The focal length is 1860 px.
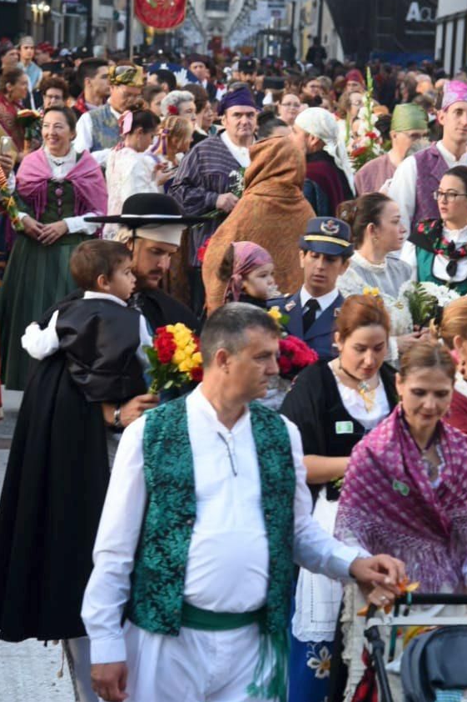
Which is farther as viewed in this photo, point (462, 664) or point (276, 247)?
point (276, 247)

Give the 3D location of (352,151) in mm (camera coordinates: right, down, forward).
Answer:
(995, -1662, 15637)

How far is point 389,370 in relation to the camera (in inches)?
248

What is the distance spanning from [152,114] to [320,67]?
90.4 ft

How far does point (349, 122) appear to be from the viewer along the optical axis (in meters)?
17.0

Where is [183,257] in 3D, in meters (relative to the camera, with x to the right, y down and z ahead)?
(-0.34, -0.64, 12.86)

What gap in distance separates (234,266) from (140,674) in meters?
2.94

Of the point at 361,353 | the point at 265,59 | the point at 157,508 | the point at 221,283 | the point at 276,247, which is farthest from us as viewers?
the point at 265,59

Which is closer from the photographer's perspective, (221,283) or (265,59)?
(221,283)

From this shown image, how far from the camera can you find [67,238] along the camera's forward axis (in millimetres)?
12136

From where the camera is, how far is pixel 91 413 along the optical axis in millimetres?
6571

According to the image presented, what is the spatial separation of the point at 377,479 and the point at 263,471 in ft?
1.65

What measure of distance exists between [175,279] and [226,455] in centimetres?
762

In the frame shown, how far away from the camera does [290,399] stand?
20.5ft

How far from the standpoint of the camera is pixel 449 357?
18.1ft

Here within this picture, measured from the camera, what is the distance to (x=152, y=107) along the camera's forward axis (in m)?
17.9

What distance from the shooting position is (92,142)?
51.8ft

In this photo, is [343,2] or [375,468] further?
[343,2]

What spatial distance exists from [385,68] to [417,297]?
95.7ft

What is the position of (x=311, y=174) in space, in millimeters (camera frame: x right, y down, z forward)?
(518, -1160, 12366)

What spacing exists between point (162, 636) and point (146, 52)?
47.4 m

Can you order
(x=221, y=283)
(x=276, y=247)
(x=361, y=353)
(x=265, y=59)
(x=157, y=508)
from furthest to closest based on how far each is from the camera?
(x=265, y=59)
(x=276, y=247)
(x=221, y=283)
(x=361, y=353)
(x=157, y=508)

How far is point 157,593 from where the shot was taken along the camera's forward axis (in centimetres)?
502
